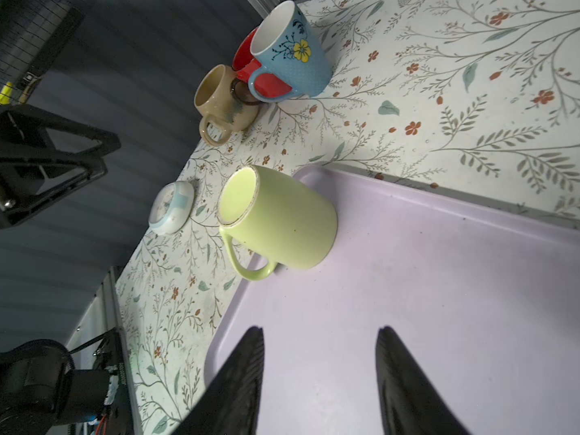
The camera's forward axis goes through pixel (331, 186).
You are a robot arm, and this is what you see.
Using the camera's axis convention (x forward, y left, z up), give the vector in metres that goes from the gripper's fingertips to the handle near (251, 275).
(0.207, 0.075, -0.042)

